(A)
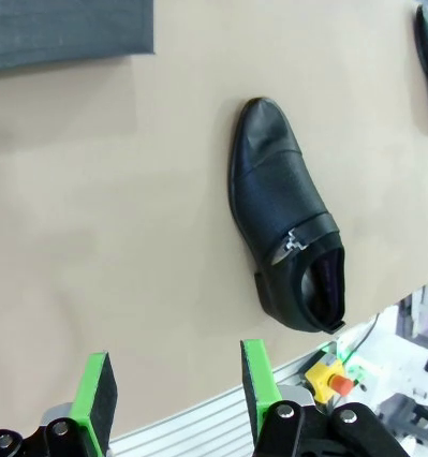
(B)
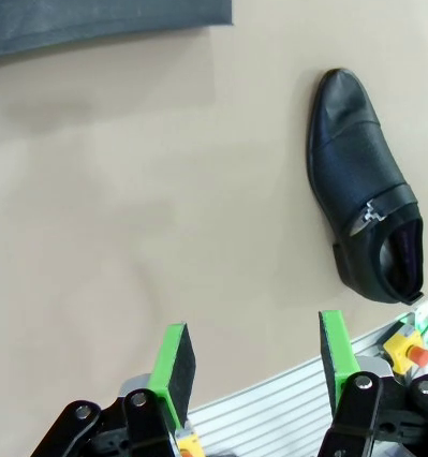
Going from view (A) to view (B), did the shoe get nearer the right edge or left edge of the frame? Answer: right edge
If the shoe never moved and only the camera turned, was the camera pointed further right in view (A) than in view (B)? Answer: yes
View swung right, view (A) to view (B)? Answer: no
